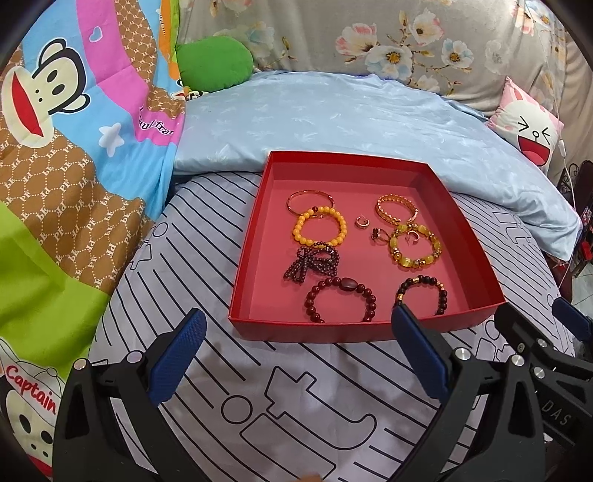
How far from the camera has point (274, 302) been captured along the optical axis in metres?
0.204

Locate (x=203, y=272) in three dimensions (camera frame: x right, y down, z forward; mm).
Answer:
(-99, 33, 227)

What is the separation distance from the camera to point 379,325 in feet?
0.468

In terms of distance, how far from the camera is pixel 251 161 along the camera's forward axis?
1.057 ft

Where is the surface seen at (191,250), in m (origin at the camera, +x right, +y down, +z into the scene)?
(-0.122, 0.011, 0.245)

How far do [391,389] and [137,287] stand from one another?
27.5 centimetres

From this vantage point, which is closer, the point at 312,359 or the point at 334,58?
the point at 312,359

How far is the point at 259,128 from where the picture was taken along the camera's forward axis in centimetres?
38.6

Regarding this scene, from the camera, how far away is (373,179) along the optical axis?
12.77 inches

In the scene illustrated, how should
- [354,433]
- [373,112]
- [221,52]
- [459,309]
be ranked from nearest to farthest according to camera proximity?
1. [354,433]
2. [459,309]
3. [373,112]
4. [221,52]

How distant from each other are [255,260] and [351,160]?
0.643ft

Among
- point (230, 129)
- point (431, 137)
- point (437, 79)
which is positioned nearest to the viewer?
point (230, 129)

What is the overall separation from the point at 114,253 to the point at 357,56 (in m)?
1.091

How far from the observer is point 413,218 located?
0.882 feet

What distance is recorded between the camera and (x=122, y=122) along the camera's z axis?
26.8 centimetres

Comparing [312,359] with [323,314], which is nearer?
[312,359]

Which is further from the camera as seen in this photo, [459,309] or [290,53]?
[290,53]

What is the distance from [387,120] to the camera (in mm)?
455

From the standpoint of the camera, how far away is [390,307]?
0.198 metres

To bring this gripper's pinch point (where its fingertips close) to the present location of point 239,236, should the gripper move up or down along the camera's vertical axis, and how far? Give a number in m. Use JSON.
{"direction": "up", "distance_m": 0.040}

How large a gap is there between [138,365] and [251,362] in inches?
4.91

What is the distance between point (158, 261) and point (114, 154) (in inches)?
8.57

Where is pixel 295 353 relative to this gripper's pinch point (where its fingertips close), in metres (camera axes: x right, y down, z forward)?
(-0.001, 0.059, 0.042)

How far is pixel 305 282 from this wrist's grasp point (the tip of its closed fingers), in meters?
0.089

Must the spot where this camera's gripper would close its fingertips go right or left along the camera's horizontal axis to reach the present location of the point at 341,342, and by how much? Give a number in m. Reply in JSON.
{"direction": "right", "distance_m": 0.039}

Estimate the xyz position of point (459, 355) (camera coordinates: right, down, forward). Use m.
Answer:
(0.061, 0.043, 0.061)

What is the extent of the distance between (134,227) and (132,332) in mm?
154
